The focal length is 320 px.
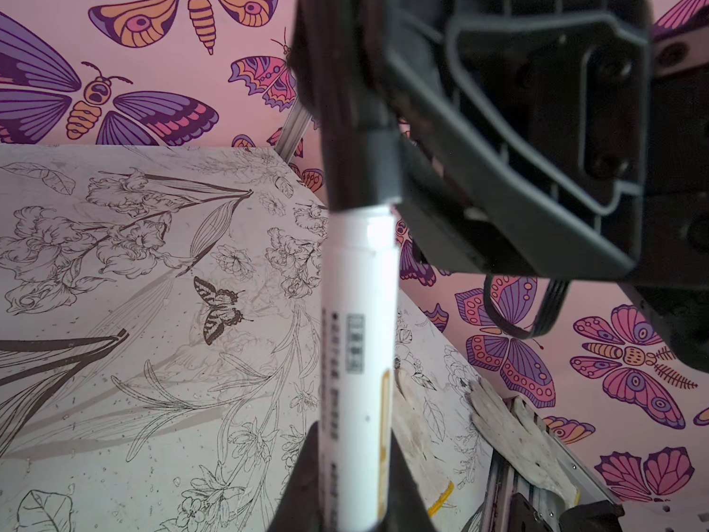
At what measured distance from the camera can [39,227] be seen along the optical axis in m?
0.33

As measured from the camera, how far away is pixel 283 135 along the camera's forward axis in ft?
2.46

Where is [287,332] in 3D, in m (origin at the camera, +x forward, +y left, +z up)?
(0.434, 0.092, -0.085)

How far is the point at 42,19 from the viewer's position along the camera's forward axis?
0.33 meters

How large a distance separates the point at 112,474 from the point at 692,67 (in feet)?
1.24

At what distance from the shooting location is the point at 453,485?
1.382ft

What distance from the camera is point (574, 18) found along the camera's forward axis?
0.209ft

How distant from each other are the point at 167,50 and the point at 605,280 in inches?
22.49

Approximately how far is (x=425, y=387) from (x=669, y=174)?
493 mm

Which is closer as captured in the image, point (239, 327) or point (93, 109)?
point (239, 327)

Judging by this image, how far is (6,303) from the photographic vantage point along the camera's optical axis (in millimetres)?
277

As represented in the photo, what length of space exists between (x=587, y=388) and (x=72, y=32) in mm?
915

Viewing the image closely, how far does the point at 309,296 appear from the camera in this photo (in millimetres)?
503

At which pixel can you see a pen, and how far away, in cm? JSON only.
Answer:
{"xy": [358, 327], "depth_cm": 5.4}

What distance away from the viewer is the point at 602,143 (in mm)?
77

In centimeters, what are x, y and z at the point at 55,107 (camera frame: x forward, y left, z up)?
(39.3, 37.9, 18.8)

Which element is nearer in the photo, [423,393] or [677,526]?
[677,526]

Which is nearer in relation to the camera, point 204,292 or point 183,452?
point 183,452
